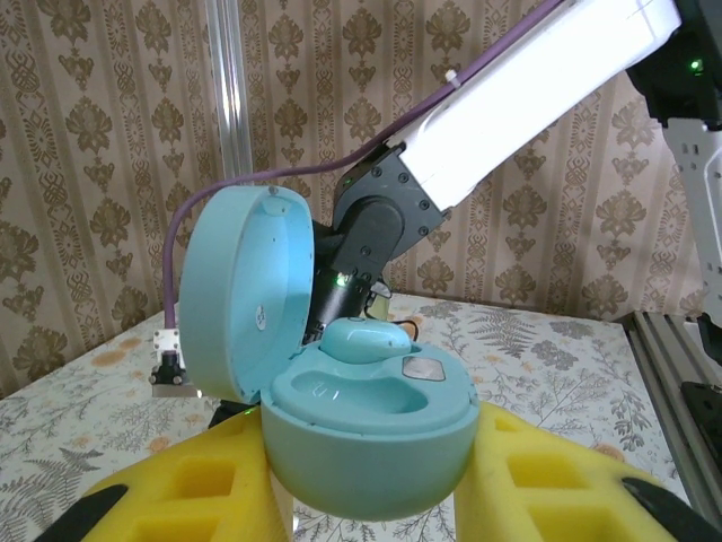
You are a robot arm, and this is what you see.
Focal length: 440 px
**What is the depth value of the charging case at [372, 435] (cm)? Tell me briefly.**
6.3 cm.

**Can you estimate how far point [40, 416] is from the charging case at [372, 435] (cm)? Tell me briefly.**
About 56.4 cm.

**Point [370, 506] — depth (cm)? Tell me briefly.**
6.5 cm.

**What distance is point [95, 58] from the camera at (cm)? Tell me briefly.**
58.4 cm or so.

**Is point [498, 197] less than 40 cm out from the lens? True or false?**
False.

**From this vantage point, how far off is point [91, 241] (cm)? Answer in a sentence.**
Its depth is about 61.0 cm.

